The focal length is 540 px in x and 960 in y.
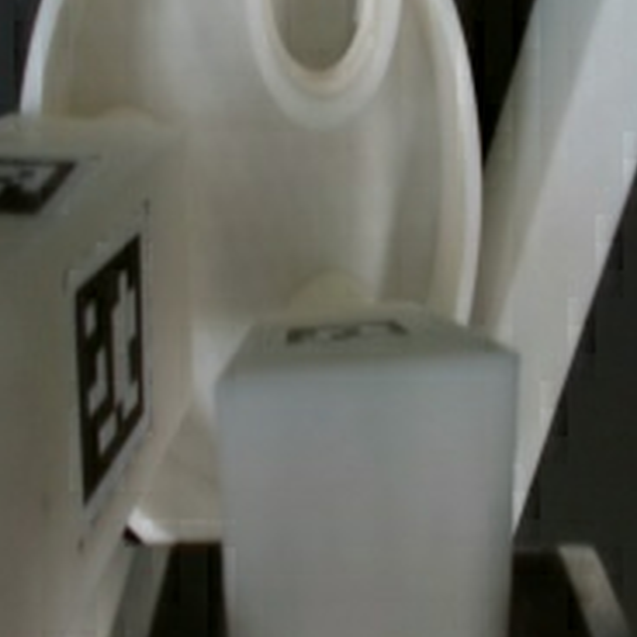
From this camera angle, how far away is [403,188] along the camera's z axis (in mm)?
146

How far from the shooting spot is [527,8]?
0.148 m

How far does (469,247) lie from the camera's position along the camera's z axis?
0.431ft

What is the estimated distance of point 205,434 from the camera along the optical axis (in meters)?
0.129

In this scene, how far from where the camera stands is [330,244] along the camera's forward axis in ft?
0.463

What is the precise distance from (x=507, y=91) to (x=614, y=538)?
0.098 metres

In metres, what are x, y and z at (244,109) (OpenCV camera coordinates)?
(-0.020, -0.031, 0.144)

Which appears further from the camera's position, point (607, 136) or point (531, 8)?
point (531, 8)

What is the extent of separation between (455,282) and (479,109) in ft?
0.115

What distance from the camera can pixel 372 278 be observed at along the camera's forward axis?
141 mm

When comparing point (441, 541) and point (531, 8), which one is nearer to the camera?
point (441, 541)

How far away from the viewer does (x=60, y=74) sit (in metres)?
0.127

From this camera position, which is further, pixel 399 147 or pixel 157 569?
pixel 399 147

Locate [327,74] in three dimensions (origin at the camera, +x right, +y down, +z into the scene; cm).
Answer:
(0.2, -3.6, 14.1)

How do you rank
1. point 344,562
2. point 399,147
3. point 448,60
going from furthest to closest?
point 399,147 > point 448,60 > point 344,562

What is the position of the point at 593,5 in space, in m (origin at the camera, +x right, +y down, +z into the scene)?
(0.063, -0.040, 0.124)

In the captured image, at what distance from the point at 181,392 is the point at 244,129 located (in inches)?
1.67

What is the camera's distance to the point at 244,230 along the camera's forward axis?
14.2 centimetres

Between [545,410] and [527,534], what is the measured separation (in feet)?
0.174

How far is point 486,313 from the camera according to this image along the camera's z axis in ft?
0.449

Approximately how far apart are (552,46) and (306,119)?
0.205 feet

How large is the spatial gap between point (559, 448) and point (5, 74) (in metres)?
0.171

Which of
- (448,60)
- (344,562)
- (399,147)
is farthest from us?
(399,147)
